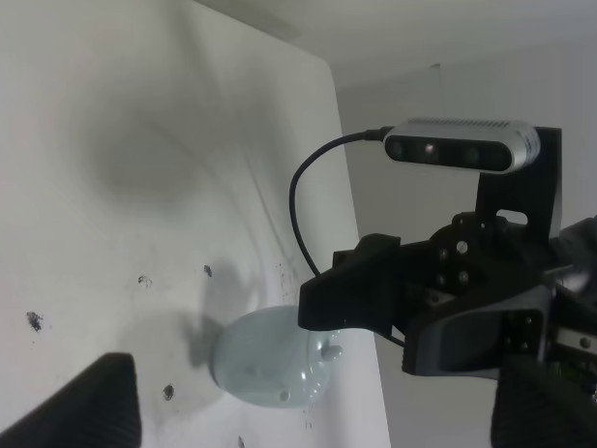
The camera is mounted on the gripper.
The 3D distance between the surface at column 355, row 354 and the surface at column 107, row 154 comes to 17 inches.
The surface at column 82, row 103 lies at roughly 12 inches from the camera.
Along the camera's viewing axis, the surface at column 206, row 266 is 16 inches out.
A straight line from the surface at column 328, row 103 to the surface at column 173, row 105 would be 14 inches long.
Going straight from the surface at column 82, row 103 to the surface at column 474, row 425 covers 27 inches.
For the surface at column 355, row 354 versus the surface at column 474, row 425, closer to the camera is the surface at column 355, row 354.
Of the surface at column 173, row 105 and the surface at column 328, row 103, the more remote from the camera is the surface at column 328, row 103.
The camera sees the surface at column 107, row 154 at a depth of 13 inches.
